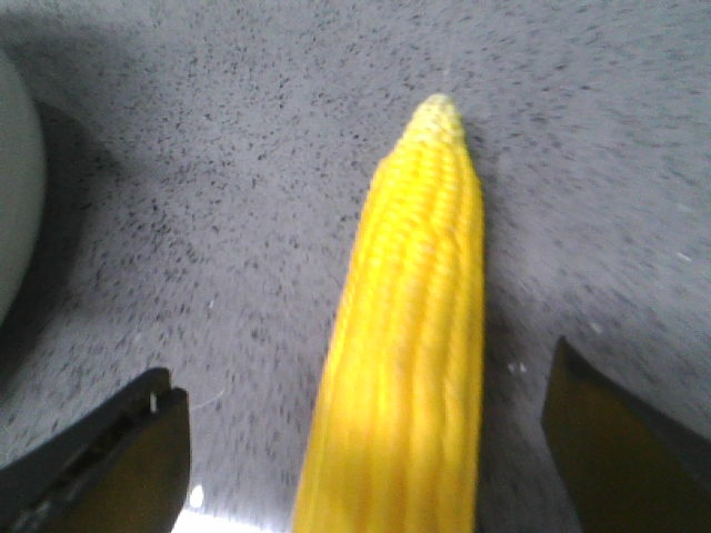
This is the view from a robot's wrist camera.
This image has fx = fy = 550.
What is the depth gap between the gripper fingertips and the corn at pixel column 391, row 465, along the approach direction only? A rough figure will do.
2 centimeters.
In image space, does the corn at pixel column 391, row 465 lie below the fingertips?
Yes.
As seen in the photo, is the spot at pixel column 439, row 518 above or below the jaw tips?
Below.
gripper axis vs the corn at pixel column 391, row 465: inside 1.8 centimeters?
No.
